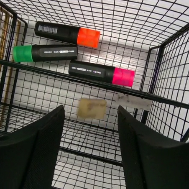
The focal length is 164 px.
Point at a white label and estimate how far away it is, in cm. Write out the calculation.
Location: (133, 102)
Endpoints: (115, 98), (151, 105)
Apparent size = sqrt((151 - 115)**2 + (105 - 98)**2) = 37 px
True size ~ 5.6 cm
Depth = focal length * true size / apparent size = 164 * 5.6 / 37 = 24.8 cm
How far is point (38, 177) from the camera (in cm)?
8.4
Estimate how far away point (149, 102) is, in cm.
25.4
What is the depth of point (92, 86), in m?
0.308
